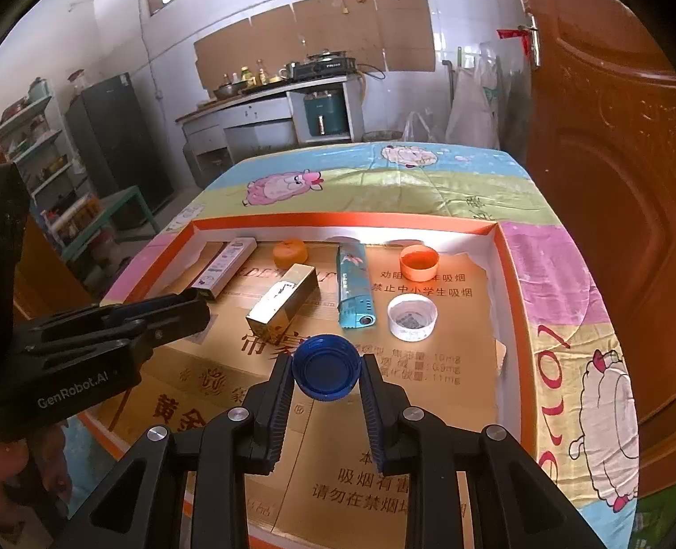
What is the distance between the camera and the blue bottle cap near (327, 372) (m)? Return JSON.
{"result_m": 0.114}
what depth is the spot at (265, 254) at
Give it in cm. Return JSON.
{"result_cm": 24.8}
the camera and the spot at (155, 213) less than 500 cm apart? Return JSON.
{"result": true}
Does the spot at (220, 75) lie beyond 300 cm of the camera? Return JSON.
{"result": false}
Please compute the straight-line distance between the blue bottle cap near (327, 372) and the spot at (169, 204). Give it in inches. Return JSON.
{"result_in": 108.2}
